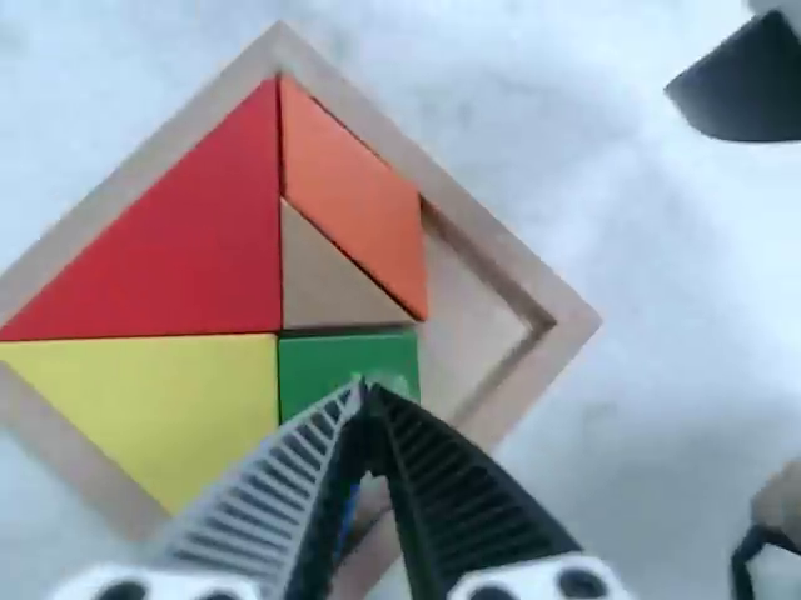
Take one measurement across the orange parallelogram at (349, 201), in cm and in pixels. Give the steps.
Actual span ~ 2.5 cm
Edge pixels: (322, 232), (385, 162)
Apparent span = sqrt((385 - 322)**2 + (232 - 162)**2) = 94 px
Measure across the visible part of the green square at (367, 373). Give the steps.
Actual span ~ 3.5 cm
Edge pixels: (278, 378), (418, 371)
Apparent span = sqrt((418 - 278)**2 + (378 - 371)**2) = 140 px
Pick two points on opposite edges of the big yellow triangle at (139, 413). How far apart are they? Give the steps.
Actual span ~ 3.6 cm
Edge pixels: (137, 337), (142, 490)
Apparent span = sqrt((142 - 137)**2 + (490 - 337)**2) = 153 px
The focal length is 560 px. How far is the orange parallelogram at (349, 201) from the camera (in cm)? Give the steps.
Distance from the camera = focal length * actual span / apparent span = 560 * 2.5 / 94 = 14.9 cm
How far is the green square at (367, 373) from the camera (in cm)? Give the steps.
Distance from the camera = focal length * actual span / apparent span = 560 * 3.5 / 140 = 14.0 cm
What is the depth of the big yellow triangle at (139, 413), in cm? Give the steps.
Distance from the camera = focal length * actual span / apparent span = 560 * 3.6 / 153 = 13.2 cm
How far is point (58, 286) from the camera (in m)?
0.138
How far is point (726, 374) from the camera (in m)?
0.160
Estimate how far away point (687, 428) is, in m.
0.157
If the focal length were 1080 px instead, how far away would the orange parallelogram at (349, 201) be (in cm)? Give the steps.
Distance from the camera = focal length * actual span / apparent span = 1080 * 2.5 / 94 = 28.7 cm
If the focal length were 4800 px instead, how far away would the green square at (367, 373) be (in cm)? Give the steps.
Distance from the camera = focal length * actual span / apparent span = 4800 * 3.5 / 140 = 120.0 cm
